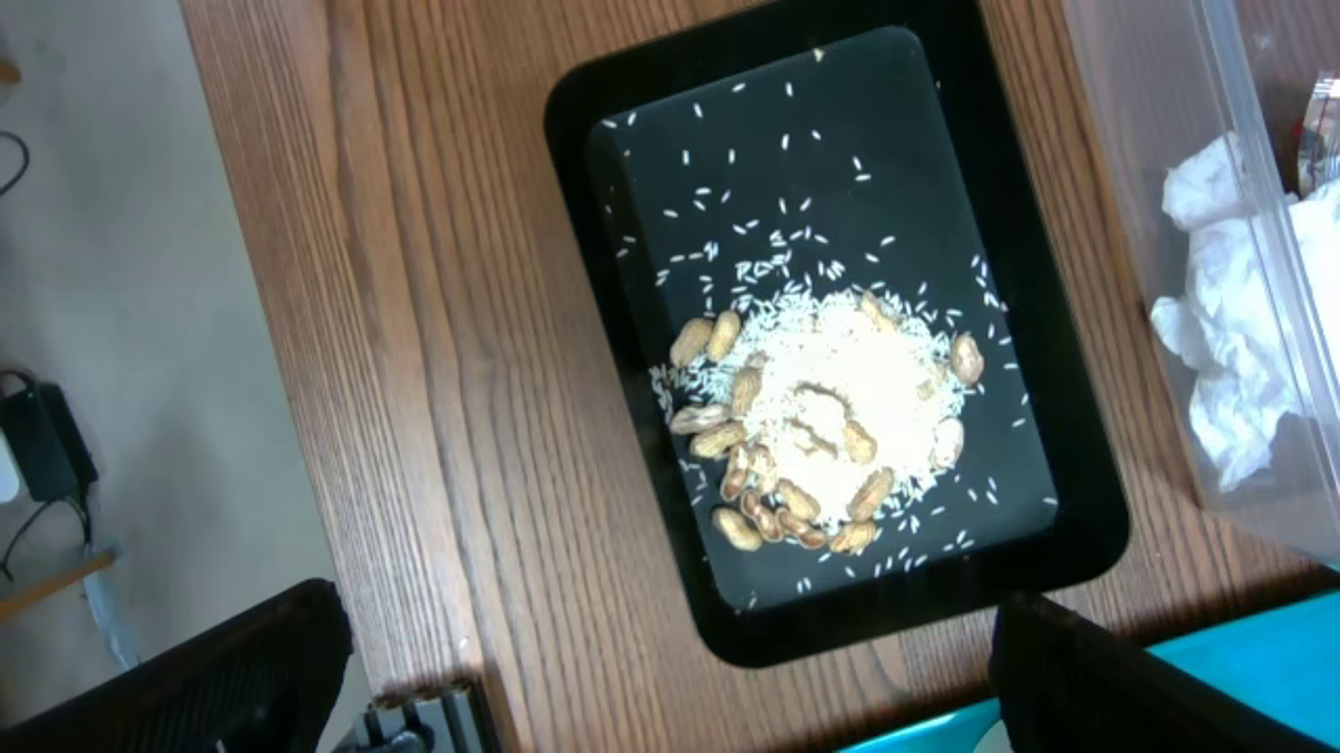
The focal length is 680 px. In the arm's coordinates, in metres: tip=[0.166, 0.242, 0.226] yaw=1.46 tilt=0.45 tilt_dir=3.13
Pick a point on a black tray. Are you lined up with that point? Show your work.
Black tray: pixel (769, 620)
Where the gripper would land: (693, 444)
Gap right in the picture: about 0.037 m
Gap up in the picture: about -0.085 m
Picture right, in the arm's axes = (cos(yaw), sin(yaw)) = (cos(1.46), sin(1.46)) = (0.111, 0.994)
Picture up, in the arm's axes = (-sin(yaw), cos(yaw)) = (-0.994, 0.111)
Move = gap right * picture right + gap up * picture up = 0.037 * (0.111, 0.994) + (-0.085) * (-0.994, 0.111) = (0.089, 0.027) m
New position = tip + move = (0.166, 0.242) + (0.089, 0.027) = (0.255, 0.269) m
Length of the move = sqrt(0.089^2 + 0.027^2) = 0.093 m
Lined up (within 0.02 m)? 0.093 >= 0.02, so no
